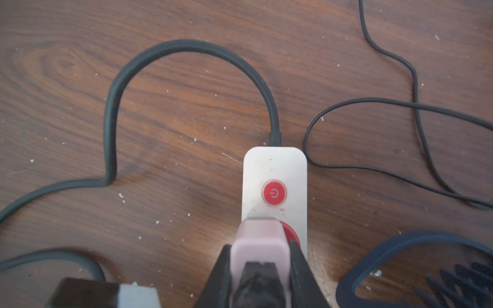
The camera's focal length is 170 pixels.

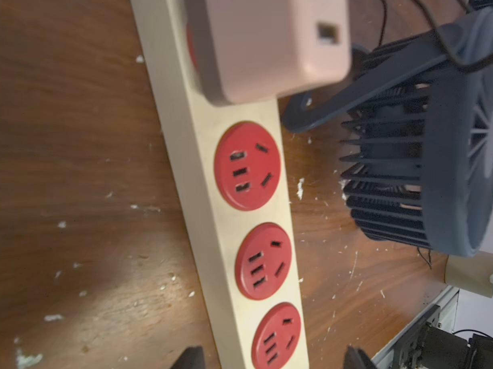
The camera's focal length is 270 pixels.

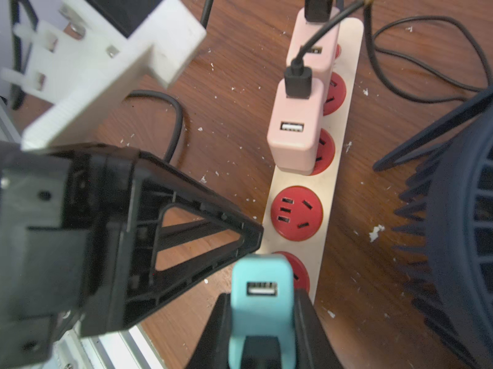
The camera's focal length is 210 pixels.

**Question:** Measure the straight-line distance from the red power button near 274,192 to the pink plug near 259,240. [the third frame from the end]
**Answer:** 0.031 meters

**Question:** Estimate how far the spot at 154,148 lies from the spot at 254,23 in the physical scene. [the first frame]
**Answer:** 0.132 meters

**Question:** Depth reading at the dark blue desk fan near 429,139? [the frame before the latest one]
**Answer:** 0.122 meters

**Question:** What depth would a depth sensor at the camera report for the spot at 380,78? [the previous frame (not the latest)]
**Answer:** 0.136 meters

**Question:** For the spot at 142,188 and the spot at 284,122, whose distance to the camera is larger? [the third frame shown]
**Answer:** The spot at 284,122

